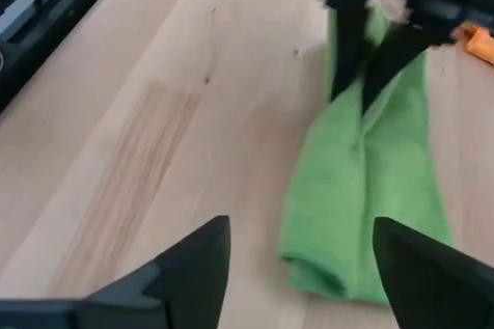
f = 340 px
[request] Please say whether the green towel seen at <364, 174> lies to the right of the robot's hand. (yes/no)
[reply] Yes.
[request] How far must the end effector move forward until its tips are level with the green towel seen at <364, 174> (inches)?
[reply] Roughly 3.9 in.
